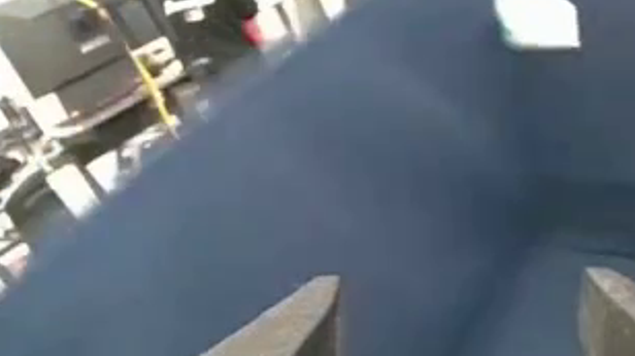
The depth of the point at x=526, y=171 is 45.6 centimetres.
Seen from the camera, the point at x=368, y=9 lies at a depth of 35.2 centimetres.
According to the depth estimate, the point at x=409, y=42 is 37.3 centimetres from the camera.
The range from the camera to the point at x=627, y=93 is 39.1 centimetres.
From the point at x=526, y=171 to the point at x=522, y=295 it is 8.7 centimetres.
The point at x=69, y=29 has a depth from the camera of 266.7 centimetres.
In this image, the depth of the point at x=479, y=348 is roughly 39.7 centimetres.
